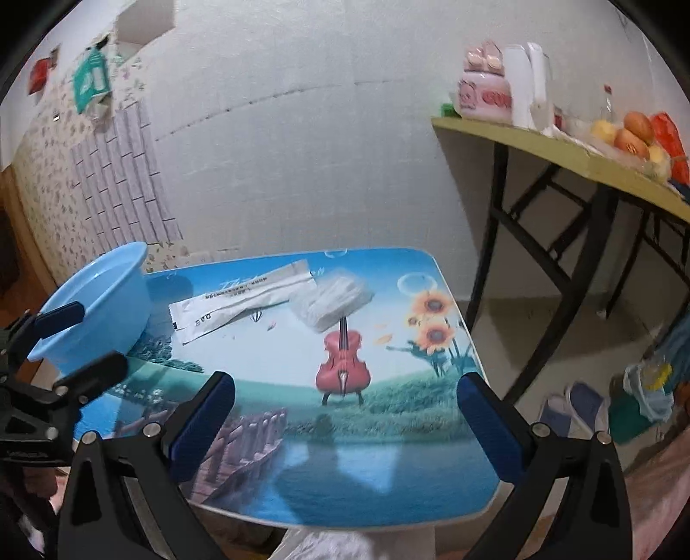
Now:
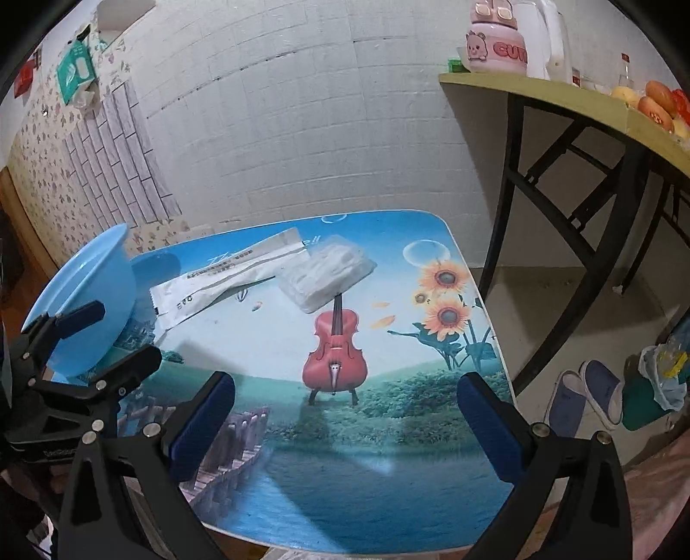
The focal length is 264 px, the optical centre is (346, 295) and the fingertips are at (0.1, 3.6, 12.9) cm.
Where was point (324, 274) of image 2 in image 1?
[333, 301]
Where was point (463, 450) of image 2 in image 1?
[454, 438]
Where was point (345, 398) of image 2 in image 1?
[352, 399]
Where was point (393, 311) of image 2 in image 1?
[390, 331]
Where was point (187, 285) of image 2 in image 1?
[206, 305]
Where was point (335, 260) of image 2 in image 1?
[341, 289]
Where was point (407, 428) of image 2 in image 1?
[405, 421]
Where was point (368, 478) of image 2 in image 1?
[375, 463]
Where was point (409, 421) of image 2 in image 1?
[407, 416]
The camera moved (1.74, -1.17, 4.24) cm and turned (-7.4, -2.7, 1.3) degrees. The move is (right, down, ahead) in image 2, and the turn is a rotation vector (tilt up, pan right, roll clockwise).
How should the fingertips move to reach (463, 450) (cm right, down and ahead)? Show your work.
Match in image 1: (454, 438)
Lens distortion: large, but it has little effect on this depth
Without the rotation = (454, 438) rotated by (7.4, 2.7, -1.3) degrees = (465, 396)
Shift in y = 396 - 450 = -54 px
Pixels from centre = 396 - 295 = 101 px
Depth = (focal length * move down - pixels from centre * move ahead) / shift = (264 * (-1.17) - 101 * 4.24) / (-54) = (-308.88 - 428.24) / (-54) = -737.12 / (-54) = 13.7 cm
Right of the camera ≈ 7.6 cm
Down from the camera ≈ 10.1 cm
From the fingertips = (right, down, depth) - fingertips = (7.6, 10.1, 13.7) - (0.1, 3.6, 12.9) = (7.5, 6.5, 0.8) cm
Would closing now pinch that exact spot? no
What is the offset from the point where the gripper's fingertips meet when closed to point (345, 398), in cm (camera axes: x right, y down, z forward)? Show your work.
Match in image 1: (352, 399)
Lens distortion: small
Without the rotation = (352, 399) rotated by (7.4, 2.7, -1.3) degrees = (366, 361)
Shift in y = 361 - 398 = -37 px
Pixels from centre = 361 - 295 = 66 px
Depth = (focal length * move down - pixels from centre * move ahead) / shift = (264 * (-1.17) - 66 * 4.24) / (-37) = (-308.88 - 279.84) / (-37) = -588.72 / (-37) = 15.9 cm
Right of the camera ≈ -0.1 cm
Down from the camera ≈ 6.5 cm
From the fingertips = (right, down, depth) - fingertips = (-0.1, 6.5, 15.9) - (0.1, 3.6, 12.9) = (-0.2, 2.9, 3.0) cm
Would closing now pinch that exact spot? no
